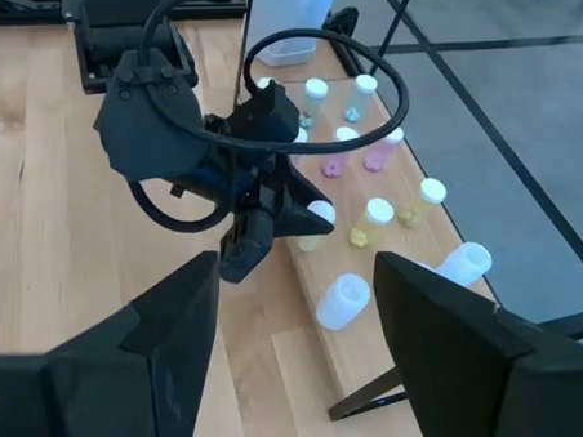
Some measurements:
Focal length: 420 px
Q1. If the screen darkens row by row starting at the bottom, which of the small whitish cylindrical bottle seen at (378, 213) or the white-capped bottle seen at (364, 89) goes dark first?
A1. The small whitish cylindrical bottle.

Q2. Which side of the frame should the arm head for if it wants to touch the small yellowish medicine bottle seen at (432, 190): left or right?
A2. Right.

